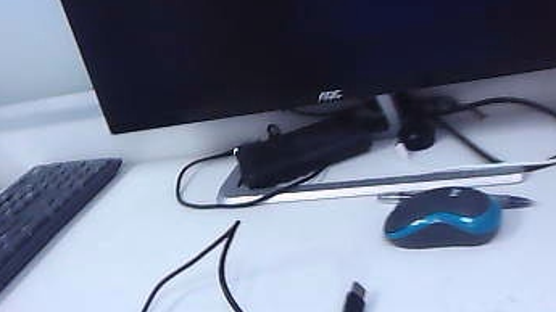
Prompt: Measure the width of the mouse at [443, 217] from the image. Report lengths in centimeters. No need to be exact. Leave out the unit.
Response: 5

